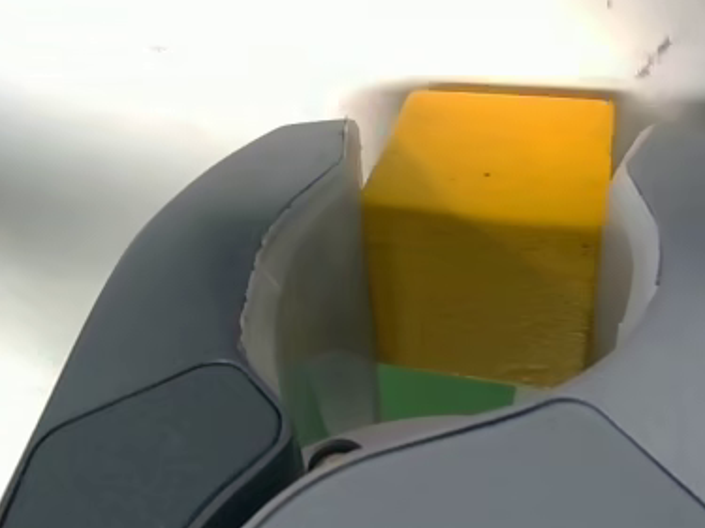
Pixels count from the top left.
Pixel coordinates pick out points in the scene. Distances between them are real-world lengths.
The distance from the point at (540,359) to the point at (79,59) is 13cm.
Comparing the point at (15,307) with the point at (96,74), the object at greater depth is the point at (15,307).
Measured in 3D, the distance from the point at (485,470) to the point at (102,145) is 17cm.
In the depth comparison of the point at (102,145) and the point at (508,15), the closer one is the point at (508,15).
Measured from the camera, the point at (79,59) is 18cm away.
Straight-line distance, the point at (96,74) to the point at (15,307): 12cm.
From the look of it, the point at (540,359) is 13cm from the camera.
